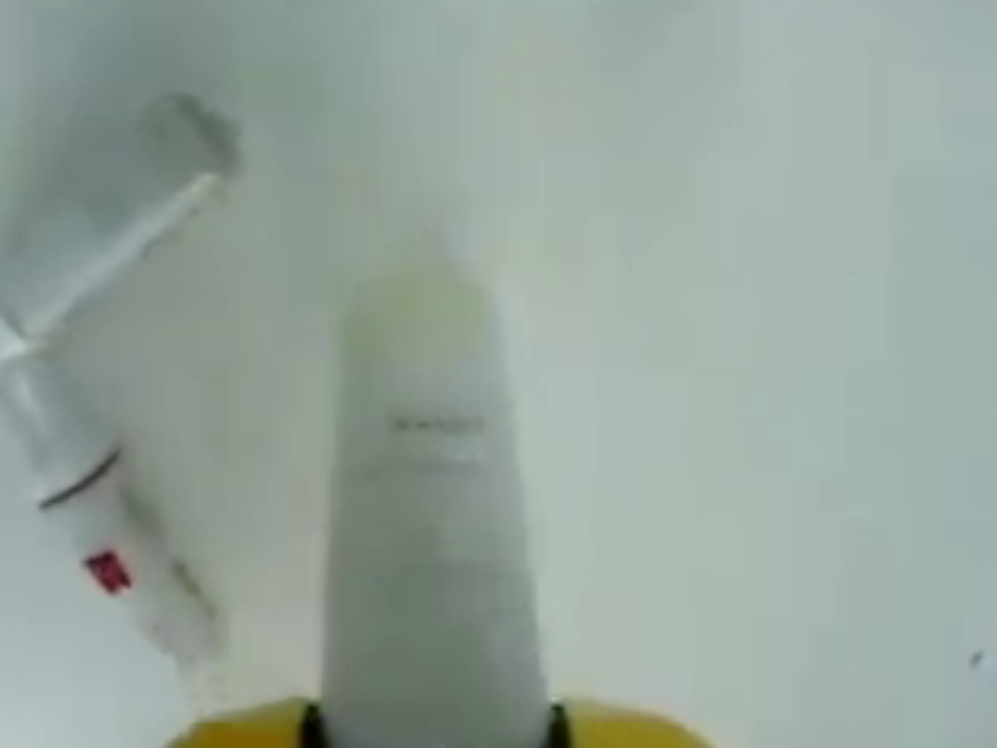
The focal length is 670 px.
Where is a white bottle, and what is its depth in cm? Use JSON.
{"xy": [431, 670], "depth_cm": 10.3}
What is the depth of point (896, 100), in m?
0.162
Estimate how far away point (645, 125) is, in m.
0.170
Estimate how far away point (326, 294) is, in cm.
18.9
